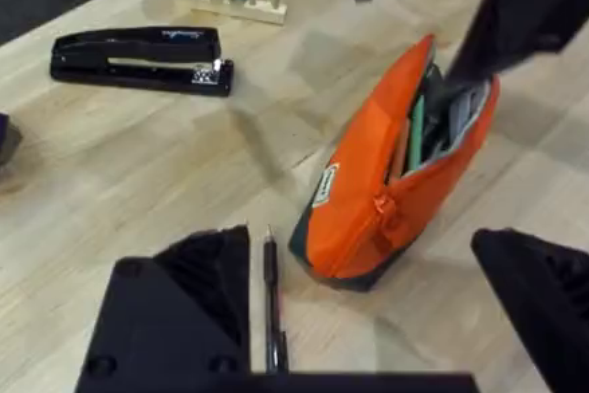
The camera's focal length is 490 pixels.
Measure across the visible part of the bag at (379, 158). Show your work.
Actual size ~ 9.5 cm
Edge pixels: (344, 135), (443, 200)
Apparent size = sqrt((443 - 344)**2 + (200 - 135)**2) = 118 px
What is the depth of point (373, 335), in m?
0.381
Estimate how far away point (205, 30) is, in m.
0.452
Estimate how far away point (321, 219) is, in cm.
37.4
